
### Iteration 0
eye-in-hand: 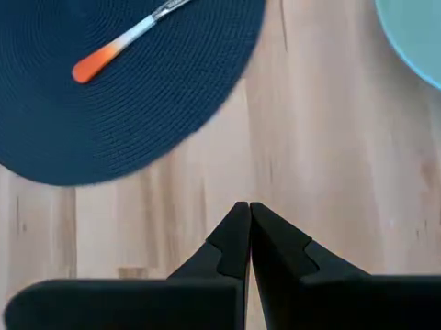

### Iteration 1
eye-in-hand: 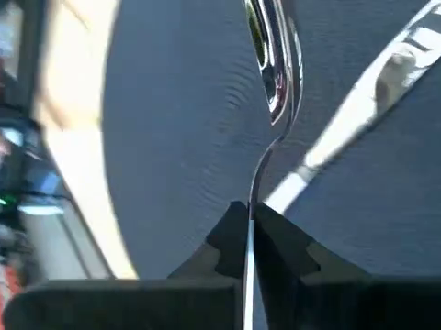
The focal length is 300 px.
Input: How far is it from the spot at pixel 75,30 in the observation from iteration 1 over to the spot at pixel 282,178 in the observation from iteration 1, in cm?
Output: 36.1 cm
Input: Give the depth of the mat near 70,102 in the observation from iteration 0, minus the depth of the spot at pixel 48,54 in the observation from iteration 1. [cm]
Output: -16.6 cm
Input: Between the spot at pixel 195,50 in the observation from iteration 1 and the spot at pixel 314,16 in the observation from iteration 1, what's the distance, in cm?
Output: 10.0 cm
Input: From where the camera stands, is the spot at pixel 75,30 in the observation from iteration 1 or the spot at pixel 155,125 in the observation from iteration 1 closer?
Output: the spot at pixel 155,125 in the observation from iteration 1
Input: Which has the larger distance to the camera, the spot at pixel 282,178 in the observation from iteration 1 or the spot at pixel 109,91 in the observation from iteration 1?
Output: the spot at pixel 109,91 in the observation from iteration 1
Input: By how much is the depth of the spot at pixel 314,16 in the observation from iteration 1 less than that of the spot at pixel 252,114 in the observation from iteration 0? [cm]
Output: 8.5 cm
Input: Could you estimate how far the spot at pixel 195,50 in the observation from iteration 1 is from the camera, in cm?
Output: 23.3 cm
